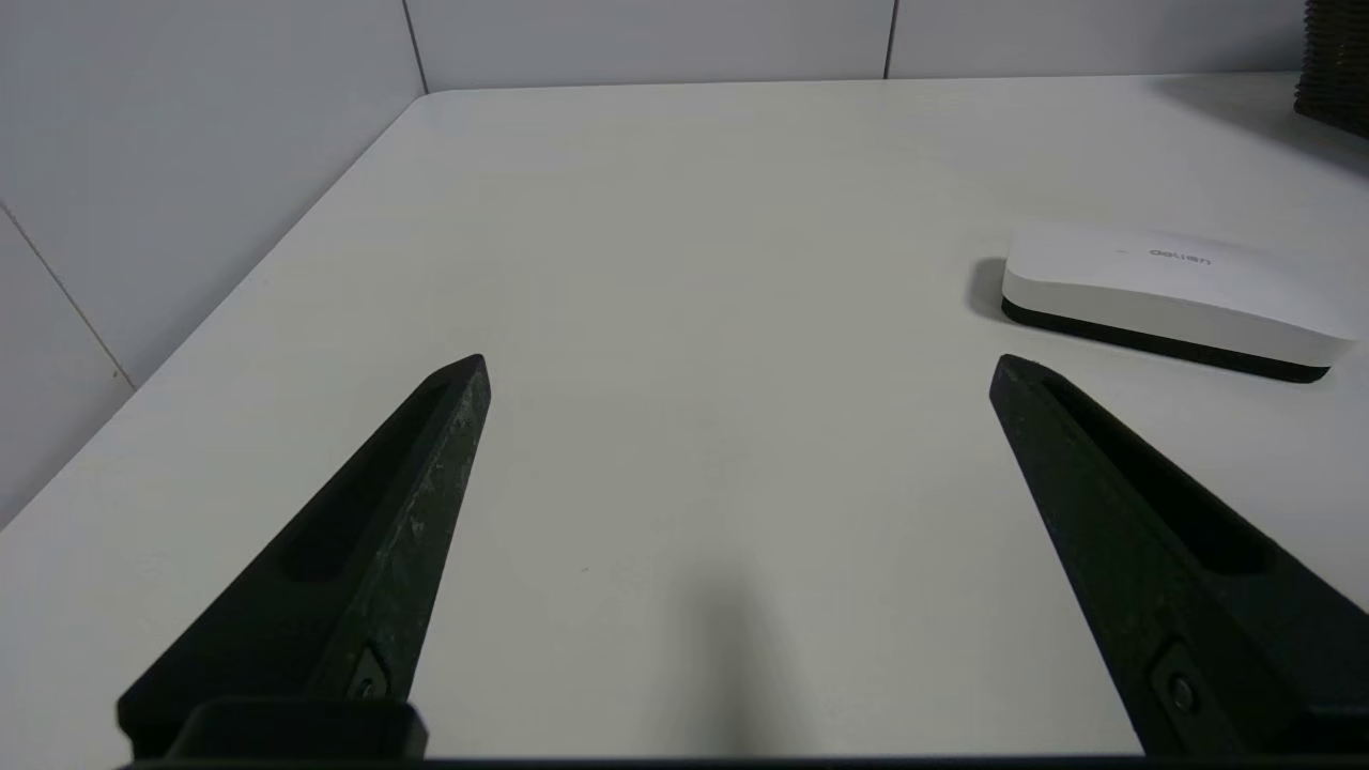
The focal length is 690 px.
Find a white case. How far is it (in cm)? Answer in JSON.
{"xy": [1165, 299], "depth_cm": 26.9}
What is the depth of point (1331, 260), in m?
0.35
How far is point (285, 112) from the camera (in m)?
0.41
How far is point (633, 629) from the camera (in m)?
0.20
